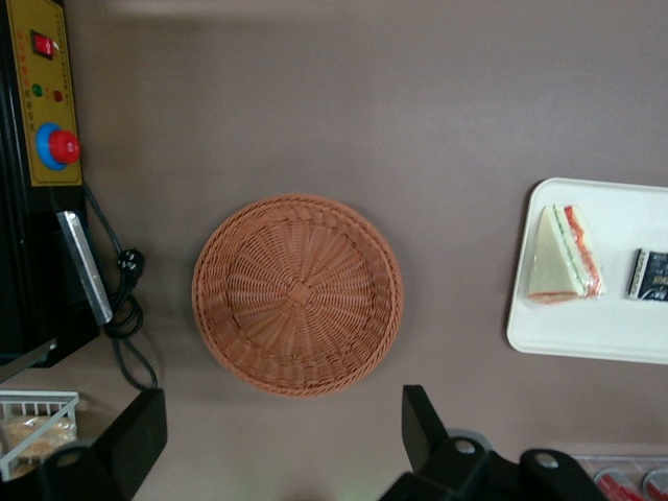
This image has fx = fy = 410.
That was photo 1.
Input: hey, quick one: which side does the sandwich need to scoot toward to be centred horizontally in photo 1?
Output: left
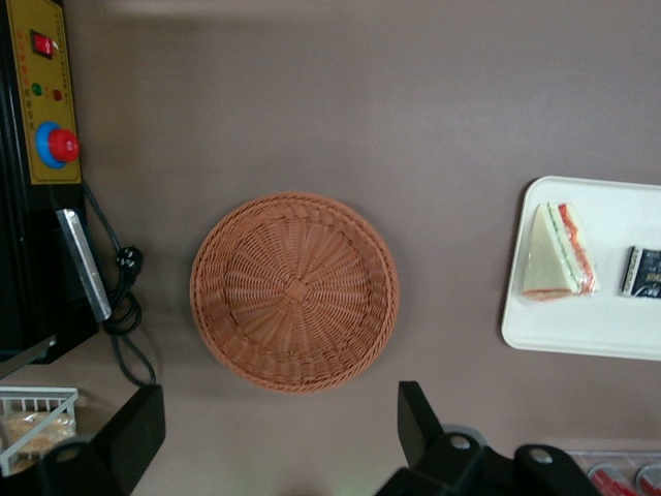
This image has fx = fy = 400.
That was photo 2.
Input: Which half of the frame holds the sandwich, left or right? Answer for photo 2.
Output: right
